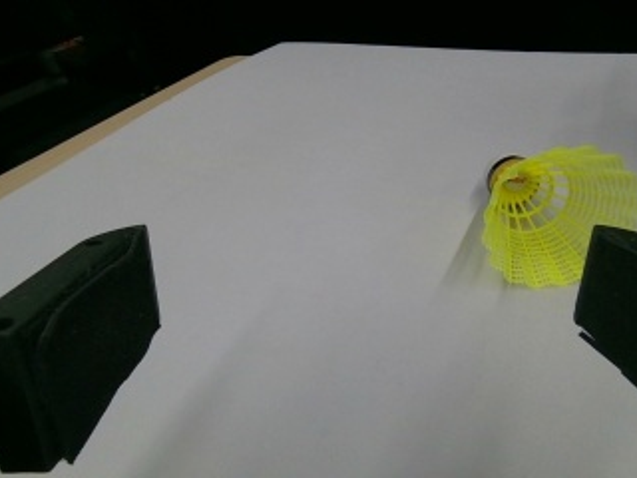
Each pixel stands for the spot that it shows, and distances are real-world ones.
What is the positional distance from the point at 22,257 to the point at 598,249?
0.30 meters

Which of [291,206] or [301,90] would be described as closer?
[291,206]

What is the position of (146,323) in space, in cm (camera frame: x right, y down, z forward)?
(-3.5, 1.7, 9.0)

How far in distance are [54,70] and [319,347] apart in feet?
4.80

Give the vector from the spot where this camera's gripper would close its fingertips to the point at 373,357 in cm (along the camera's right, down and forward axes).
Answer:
(0.8, 4.7, 6.7)

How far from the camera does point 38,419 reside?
0.06 m

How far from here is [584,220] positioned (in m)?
0.20

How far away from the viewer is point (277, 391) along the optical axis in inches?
6.81

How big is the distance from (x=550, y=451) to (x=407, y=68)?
370 millimetres

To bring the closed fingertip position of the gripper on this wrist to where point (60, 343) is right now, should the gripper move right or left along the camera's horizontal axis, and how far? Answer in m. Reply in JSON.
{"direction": "left", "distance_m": 0.053}

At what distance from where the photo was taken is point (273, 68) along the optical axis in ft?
1.55

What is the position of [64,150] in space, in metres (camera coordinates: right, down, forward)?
(-0.250, -0.088, 0.435)

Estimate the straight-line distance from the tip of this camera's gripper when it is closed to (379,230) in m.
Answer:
0.13

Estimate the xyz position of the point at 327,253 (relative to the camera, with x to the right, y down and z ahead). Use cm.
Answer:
(0.5, 0.8, 23.1)

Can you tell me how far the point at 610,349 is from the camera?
0.07m

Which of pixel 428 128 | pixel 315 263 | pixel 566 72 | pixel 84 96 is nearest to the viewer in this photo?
pixel 315 263

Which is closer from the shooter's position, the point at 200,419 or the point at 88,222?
the point at 200,419

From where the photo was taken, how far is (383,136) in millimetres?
322

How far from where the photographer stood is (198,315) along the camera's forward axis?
0.690ft

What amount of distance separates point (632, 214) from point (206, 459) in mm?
199

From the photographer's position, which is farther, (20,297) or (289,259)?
(289,259)

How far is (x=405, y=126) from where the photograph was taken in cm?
33.0

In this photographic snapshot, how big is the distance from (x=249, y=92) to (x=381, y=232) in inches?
10.00

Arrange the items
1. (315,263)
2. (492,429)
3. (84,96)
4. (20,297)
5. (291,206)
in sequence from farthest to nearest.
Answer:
(84,96)
(291,206)
(315,263)
(492,429)
(20,297)

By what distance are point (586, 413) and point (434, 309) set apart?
0.07m

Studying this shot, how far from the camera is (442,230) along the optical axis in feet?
0.77

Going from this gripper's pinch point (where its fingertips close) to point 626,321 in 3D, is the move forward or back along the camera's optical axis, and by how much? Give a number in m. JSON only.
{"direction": "back", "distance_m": 0.043}
